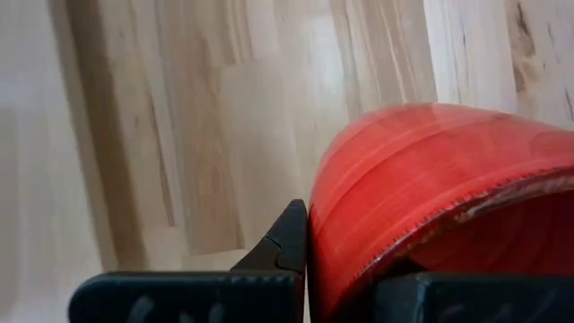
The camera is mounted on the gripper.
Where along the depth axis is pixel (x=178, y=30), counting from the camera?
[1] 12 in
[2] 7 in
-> [2] 7 in
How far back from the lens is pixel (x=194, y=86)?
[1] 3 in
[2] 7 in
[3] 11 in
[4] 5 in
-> [2] 7 in
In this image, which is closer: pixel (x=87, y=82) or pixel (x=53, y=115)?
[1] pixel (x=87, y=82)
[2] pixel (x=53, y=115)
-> [2] pixel (x=53, y=115)
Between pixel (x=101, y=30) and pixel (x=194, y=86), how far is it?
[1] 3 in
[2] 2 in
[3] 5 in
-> [1] 3 in
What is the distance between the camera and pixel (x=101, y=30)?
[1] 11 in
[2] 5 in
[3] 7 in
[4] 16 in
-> [3] 7 in
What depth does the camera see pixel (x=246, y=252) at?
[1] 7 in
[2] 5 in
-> [1] 7 in
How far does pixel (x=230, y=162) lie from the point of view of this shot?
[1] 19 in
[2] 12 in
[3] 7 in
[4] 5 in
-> [3] 7 in
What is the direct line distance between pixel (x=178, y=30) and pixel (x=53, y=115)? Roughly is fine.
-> 3 in
